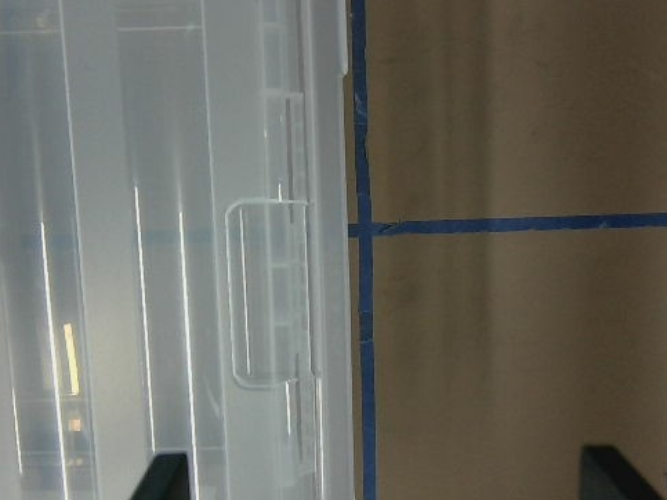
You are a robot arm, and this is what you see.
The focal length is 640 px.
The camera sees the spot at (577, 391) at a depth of 49.5 cm.
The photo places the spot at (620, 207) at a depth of 47.3 cm.
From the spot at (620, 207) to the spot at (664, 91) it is 8.8 cm.
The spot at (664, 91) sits 46.0 cm from the camera.
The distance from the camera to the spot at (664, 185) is 47.1 cm.
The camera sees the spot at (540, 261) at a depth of 47.8 cm.
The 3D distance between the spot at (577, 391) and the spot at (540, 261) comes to 10.6 cm.
